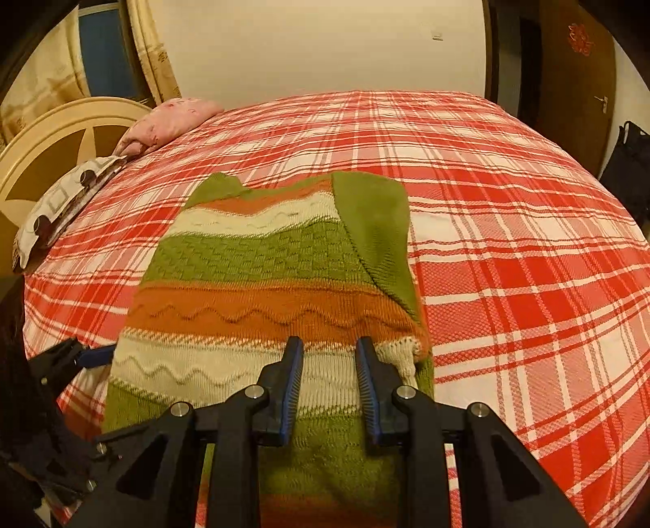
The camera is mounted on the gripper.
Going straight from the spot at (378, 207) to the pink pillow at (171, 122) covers 117.5 cm.
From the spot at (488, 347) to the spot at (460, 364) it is 2.3 cm.
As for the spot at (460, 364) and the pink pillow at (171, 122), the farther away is the pink pillow at (171, 122).
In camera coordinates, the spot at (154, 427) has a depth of 5.4 cm.
